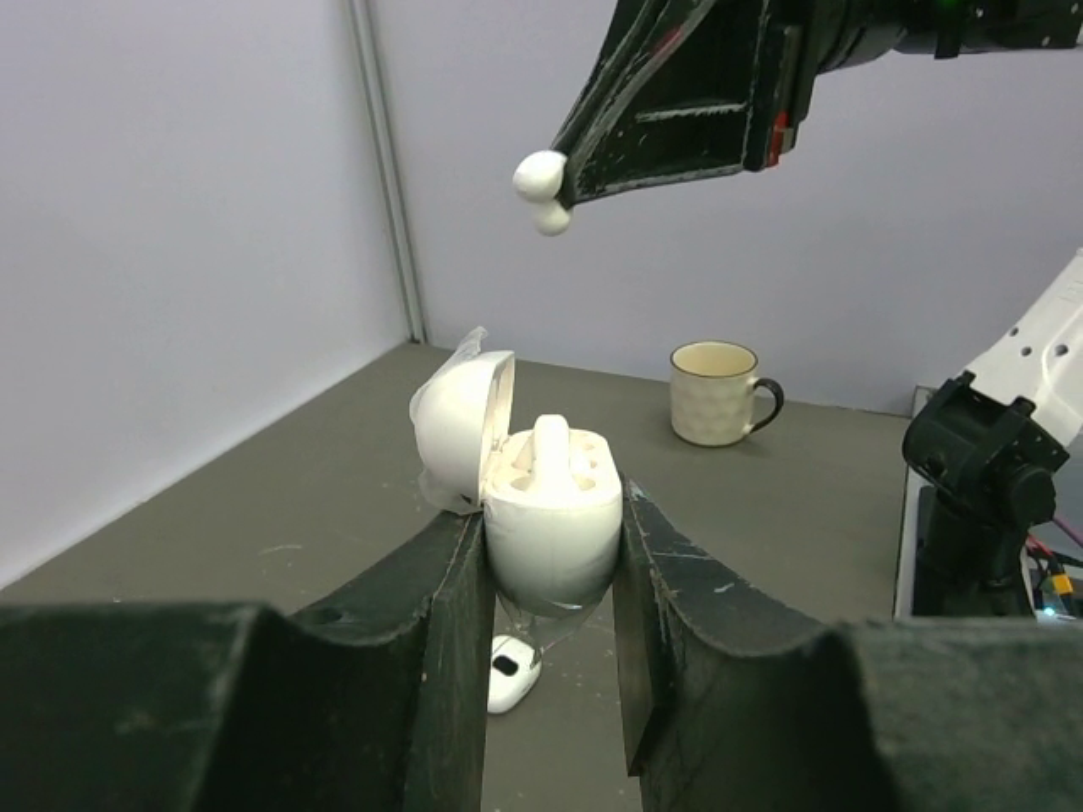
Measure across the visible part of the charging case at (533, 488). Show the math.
Physical span: about 4.7 cm
Endpoints: (447, 367), (605, 589)
Apparent span = sqrt((605 - 447)^2 + (589 - 367)^2) = 272 px
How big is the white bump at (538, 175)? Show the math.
Physical span: about 1.7 cm
Endpoints: (530, 199), (547, 151)
Apparent span = sqrt((547 - 530)^2 + (199 - 151)^2) = 51 px
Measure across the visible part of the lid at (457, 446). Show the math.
Physical span: about 2.6 cm
Endpoints: (451, 507), (467, 361)
Apparent span = sqrt((467 - 451)^2 + (507 - 361)^2) = 147 px
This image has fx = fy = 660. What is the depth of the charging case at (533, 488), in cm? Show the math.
Distance from the camera = focal length * physical span / apparent span = 660 * 4.7 / 272 = 11.4 cm
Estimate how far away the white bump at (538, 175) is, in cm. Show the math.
Distance from the camera = focal length * physical span / apparent span = 660 * 1.7 / 51 = 22.0 cm
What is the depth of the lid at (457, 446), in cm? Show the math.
Distance from the camera = focal length * physical span / apparent span = 660 * 2.6 / 147 = 11.7 cm
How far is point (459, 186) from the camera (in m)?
0.94
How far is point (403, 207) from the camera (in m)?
0.99
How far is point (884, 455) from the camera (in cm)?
66.6
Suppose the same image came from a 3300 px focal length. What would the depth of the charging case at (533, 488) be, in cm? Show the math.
Distance from the camera = focal length * physical span / apparent span = 3300 * 4.7 / 272 = 57.0 cm
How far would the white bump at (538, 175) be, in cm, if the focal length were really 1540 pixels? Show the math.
Distance from the camera = focal length * physical span / apparent span = 1540 * 1.7 / 51 = 51.3 cm
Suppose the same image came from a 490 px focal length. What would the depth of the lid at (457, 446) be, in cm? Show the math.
Distance from the camera = focal length * physical span / apparent span = 490 * 2.6 / 147 = 8.7 cm
